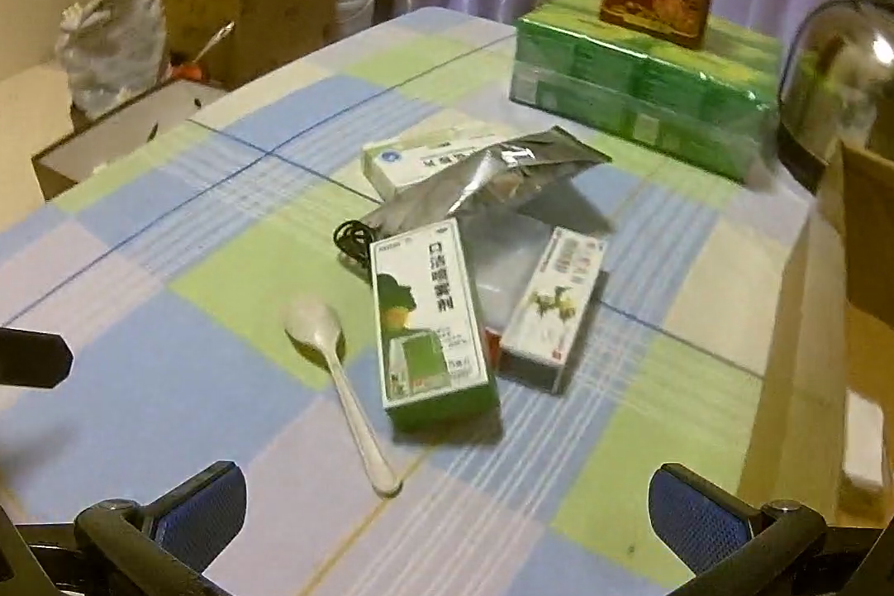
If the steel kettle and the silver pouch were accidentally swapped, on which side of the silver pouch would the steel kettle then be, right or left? left
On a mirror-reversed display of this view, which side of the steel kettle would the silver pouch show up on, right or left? right
